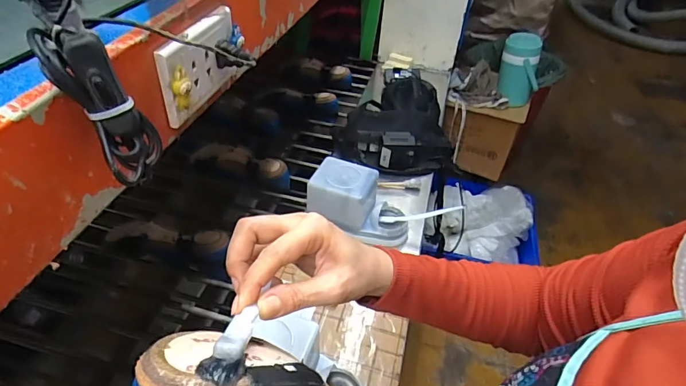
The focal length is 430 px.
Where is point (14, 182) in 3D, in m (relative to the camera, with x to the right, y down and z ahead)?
(-0.184, -0.006, 0.242)

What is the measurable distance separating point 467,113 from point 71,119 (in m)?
1.422

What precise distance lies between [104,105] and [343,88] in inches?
47.13

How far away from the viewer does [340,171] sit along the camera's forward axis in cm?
81.4

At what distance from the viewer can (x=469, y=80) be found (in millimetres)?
1503

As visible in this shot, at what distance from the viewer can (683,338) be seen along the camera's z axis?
0.655 ft

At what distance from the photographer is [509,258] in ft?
4.964

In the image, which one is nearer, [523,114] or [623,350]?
[623,350]

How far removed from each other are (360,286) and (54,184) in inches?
8.32

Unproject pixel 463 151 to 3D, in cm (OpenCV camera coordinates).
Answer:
(45.2, -15.3, 162.1)

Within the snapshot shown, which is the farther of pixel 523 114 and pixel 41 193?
pixel 523 114

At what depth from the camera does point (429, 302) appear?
0.369 m

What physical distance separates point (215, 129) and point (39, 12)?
85.2cm

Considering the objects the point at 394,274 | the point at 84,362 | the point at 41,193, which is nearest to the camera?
the point at 41,193

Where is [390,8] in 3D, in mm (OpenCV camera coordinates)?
(151, -579, 1364)

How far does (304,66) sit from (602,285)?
1.206 m

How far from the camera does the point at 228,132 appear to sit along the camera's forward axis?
112.3 cm

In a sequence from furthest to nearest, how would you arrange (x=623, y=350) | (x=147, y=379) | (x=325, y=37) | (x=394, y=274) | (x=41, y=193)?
(x=325, y=37), (x=394, y=274), (x=41, y=193), (x=623, y=350), (x=147, y=379)

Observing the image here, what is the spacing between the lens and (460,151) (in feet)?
5.360

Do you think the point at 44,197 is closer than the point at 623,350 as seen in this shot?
No

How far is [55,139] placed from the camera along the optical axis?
0.262 meters

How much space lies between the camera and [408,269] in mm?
348

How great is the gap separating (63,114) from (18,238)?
78 millimetres
